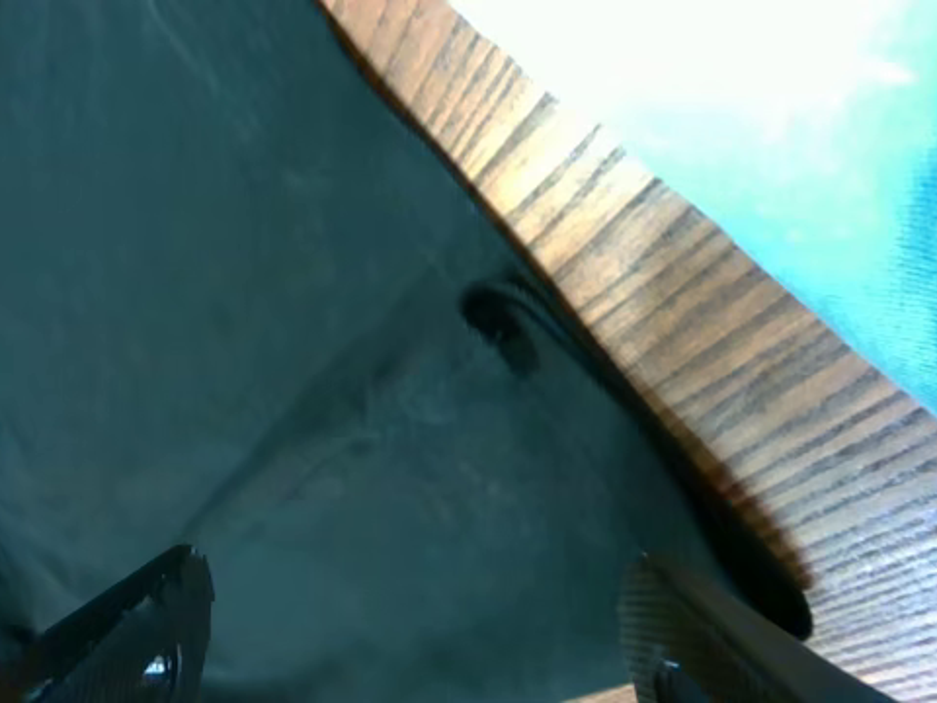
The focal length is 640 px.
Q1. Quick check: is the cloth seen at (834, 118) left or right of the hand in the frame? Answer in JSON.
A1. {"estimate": "right"}

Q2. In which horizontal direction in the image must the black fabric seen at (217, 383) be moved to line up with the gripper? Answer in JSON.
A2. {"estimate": "right"}

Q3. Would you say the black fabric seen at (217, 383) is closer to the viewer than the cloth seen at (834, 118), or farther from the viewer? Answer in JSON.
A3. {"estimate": "farther"}

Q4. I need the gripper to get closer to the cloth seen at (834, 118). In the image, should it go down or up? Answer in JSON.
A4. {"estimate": "up"}

